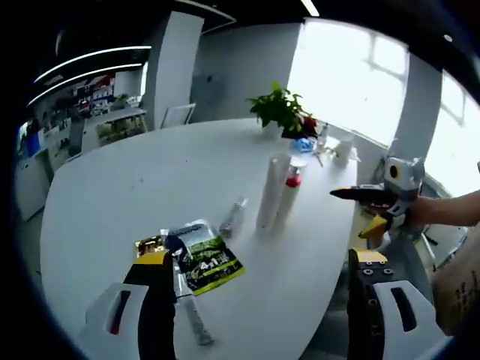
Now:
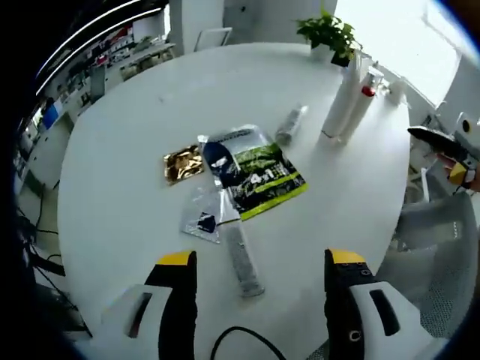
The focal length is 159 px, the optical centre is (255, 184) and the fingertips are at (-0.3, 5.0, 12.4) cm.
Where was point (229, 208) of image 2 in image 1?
[185, 286]
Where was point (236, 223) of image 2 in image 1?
[191, 297]
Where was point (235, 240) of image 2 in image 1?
[191, 309]
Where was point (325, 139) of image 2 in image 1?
[260, 228]
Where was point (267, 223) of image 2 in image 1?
[214, 297]
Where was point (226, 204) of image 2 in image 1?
[183, 284]
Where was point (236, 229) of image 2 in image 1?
[191, 301]
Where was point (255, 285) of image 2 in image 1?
[207, 337]
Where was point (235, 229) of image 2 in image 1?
[190, 301]
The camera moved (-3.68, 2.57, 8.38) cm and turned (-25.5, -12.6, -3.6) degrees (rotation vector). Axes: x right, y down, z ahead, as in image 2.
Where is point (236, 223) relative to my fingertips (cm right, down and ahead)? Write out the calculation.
Match in image 1: (191, 297)
Lens distortion: too large to triangulate
Depth by eye ~ 15.9 cm
Right of the camera ~ -1.9 cm
Down from the camera ~ 4.1 cm
From the fingertips = (right, down, depth) - fingertips = (-1.9, 4.1, 15.9) - (-0.3, 5.0, 12.4) = (-1.6, -0.9, 3.5) cm
Between the fingers? no
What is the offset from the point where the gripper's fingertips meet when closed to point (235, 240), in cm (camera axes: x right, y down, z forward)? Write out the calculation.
Match in image 1: (191, 309)
Lens distortion: too large to triangulate
Depth by eye ~ 15.1 cm
Right of the camera ~ -2.0 cm
Down from the camera ~ 5.7 cm
From the fingertips = (right, down, depth) - fingertips = (-2.0, 5.7, 15.1) - (-0.3, 5.0, 12.4) = (-1.7, 0.7, 2.7) cm
Between the fingers? no
